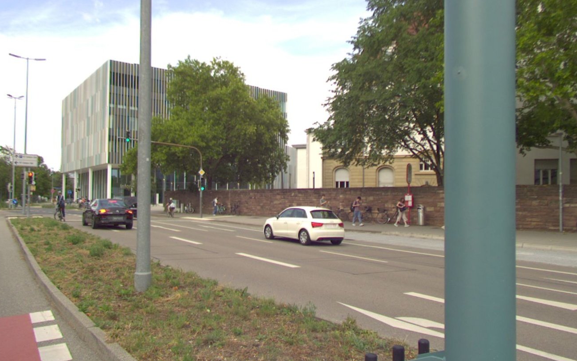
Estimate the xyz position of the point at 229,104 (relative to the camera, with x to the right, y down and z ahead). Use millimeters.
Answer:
(-5490, -6745, 40333)

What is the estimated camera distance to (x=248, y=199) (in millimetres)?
38242

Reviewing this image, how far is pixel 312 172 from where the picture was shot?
7559cm

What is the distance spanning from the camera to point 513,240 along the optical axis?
709 inches

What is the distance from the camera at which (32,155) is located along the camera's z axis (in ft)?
111

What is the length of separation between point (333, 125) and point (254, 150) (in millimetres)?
18452

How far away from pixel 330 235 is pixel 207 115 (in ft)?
94.9

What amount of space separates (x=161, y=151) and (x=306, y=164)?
3882 centimetres

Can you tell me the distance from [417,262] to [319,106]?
19.4 m

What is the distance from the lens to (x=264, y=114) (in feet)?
154

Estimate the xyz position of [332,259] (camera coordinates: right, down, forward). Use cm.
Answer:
(120, 210, 1223)

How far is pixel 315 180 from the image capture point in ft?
247

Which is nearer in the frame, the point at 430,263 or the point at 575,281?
the point at 575,281

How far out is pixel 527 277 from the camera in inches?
395

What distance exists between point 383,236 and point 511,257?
24.4 feet

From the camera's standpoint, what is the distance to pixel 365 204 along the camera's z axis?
96.2 ft

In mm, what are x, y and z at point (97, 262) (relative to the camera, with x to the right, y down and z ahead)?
(-4049, 1683, 9092)

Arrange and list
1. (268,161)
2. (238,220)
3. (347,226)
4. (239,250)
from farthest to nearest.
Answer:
(268,161)
(238,220)
(347,226)
(239,250)

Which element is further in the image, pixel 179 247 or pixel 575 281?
pixel 179 247

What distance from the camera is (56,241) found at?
13.1 m

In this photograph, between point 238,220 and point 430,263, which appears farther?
point 238,220

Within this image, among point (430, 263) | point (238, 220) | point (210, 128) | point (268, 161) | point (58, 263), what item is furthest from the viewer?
point (268, 161)

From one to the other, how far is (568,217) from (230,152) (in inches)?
1312
